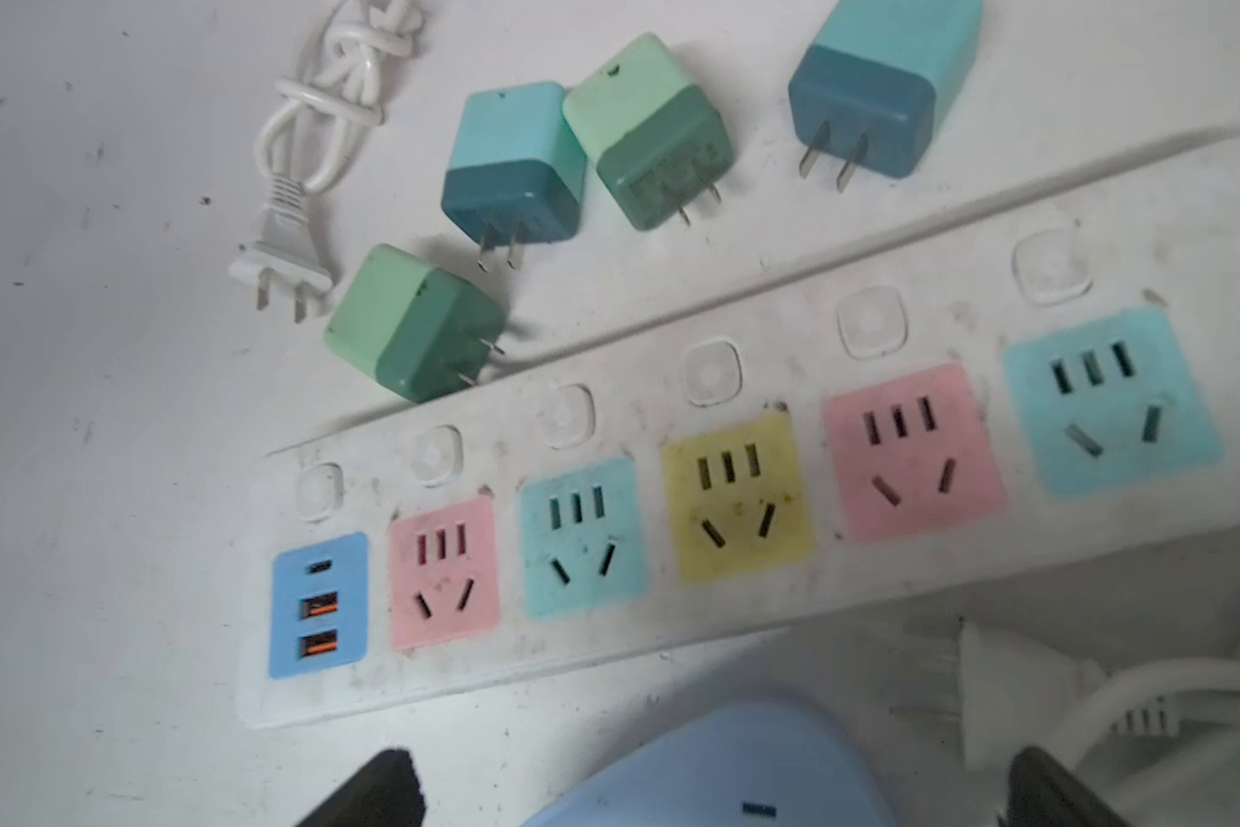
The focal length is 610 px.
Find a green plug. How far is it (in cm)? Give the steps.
Location: (414, 327)
Edge pixels: (347, 289), (483, 367)
Size in the image = √((483 - 347)² + (367 - 289)²) = 157 px
Actual size ≈ 5.1 cm
Depth = focal length · actual size / size in the image = 610 · 5.1 / 157 = 19.8 cm
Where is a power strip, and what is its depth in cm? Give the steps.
Location: (1153, 357)
Edge pixels: (786, 284), (873, 601)
Size in the image = √((873 - 786)² + (601 - 284)²) = 329 px
Actual size ≈ 7.6 cm
Depth = focal length · actual size / size in the image = 610 · 7.6 / 329 = 14.1 cm
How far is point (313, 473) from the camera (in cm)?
18.6
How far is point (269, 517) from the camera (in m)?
0.19
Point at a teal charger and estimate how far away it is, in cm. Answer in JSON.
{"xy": [887, 62], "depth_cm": 17.2}
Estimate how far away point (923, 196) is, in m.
0.19
